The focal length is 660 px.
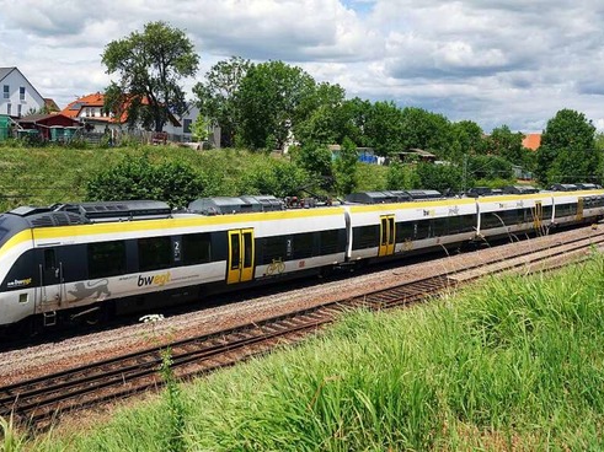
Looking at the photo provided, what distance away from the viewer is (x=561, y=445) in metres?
5.33

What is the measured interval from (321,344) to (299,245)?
13.3 metres

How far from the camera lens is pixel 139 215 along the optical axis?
1766cm

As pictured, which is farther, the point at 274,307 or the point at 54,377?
the point at 274,307

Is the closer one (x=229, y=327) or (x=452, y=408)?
(x=452, y=408)

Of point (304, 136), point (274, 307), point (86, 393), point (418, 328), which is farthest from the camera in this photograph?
point (304, 136)

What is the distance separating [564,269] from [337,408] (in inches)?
300

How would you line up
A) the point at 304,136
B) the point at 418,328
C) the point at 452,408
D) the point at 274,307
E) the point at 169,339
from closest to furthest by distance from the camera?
the point at 452,408 < the point at 418,328 < the point at 169,339 < the point at 274,307 < the point at 304,136

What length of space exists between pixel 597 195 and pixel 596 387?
137ft

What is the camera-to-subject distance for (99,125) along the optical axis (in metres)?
78.1

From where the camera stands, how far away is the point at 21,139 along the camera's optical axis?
38.7m

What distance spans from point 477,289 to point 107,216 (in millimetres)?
10530

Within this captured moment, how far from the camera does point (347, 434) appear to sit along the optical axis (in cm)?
554

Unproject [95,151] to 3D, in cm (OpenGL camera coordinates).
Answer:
(-1308, 472, -4090)

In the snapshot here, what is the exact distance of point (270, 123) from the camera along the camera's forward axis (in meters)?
78.8

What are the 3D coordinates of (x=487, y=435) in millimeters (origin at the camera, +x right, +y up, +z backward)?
(1570, -1777, -5655)

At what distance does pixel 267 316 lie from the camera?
18334 millimetres

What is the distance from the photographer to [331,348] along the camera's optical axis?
27.1 feet

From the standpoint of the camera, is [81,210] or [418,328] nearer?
[418,328]

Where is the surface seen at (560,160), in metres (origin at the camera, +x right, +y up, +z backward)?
(28.43, 7.26, -74.07)

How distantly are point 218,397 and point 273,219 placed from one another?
551 inches

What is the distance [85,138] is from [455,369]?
4117 cm

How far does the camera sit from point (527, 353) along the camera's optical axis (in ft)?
23.1
